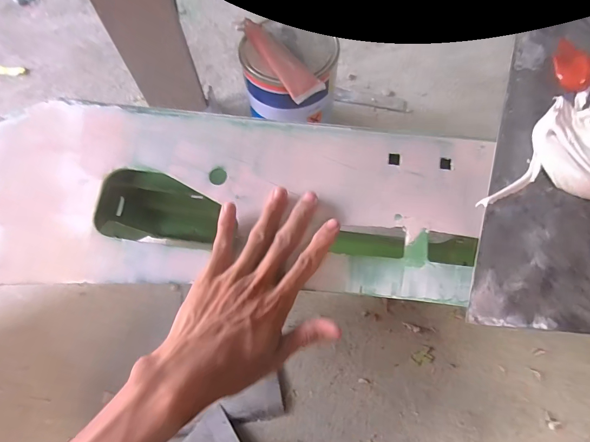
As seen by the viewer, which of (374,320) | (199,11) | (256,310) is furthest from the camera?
(199,11)

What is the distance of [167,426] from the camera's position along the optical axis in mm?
243

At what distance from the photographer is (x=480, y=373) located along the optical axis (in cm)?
54.7

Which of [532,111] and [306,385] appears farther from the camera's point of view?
[306,385]

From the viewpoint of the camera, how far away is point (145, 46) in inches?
21.17

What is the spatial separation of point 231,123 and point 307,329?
0.718 feet

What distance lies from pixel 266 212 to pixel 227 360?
0.130 meters

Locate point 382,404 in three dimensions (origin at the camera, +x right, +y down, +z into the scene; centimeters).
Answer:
(13.5, 28.2, 53.5)

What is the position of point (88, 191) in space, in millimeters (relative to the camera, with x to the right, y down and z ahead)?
(-207, -30, 349)

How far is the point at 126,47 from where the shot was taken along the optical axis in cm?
52.2

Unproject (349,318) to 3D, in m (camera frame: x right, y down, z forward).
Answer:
(0.092, 0.164, 0.584)

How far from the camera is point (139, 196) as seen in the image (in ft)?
1.776

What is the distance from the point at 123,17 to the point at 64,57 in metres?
0.606

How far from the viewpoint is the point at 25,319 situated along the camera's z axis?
0.596 meters

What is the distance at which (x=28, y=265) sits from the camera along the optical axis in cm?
33.9

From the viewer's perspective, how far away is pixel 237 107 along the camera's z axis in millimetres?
807

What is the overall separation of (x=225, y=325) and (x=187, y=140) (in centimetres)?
19.3

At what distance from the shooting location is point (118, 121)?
36.6cm

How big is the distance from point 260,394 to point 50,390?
13.94 inches

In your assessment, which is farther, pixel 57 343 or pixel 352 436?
pixel 57 343

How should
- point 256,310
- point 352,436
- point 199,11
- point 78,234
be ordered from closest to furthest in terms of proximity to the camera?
point 256,310 → point 78,234 → point 352,436 → point 199,11

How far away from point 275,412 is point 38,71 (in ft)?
3.320

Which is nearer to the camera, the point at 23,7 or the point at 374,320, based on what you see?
the point at 374,320
